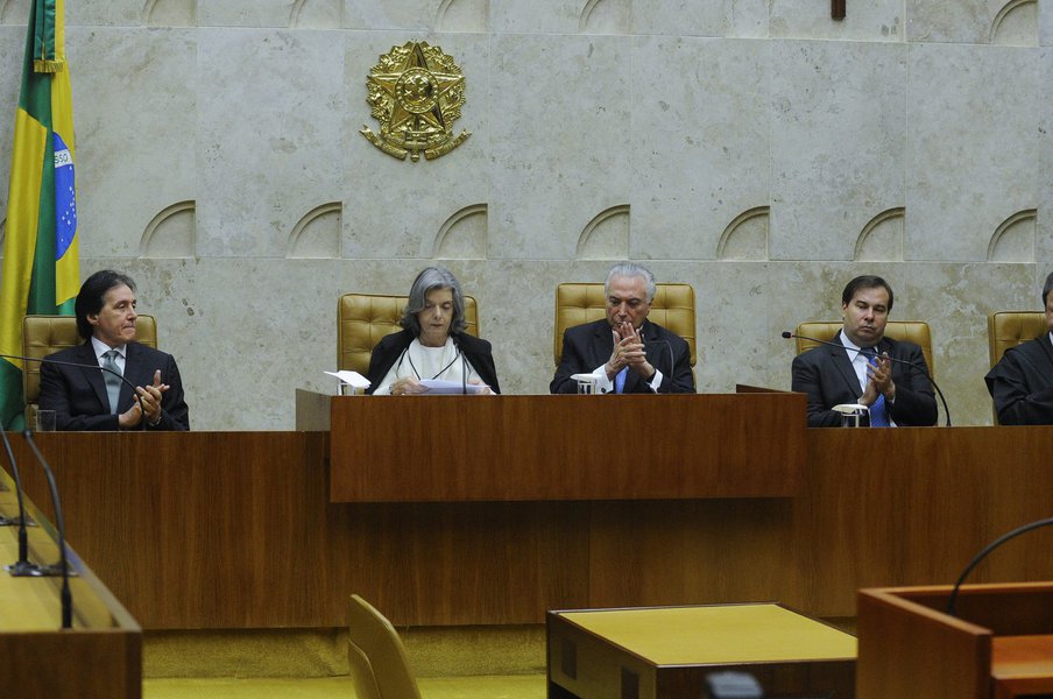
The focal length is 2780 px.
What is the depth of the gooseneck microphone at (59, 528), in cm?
313.1
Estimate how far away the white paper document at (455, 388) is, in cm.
844.5
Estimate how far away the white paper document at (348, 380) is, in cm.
855.5
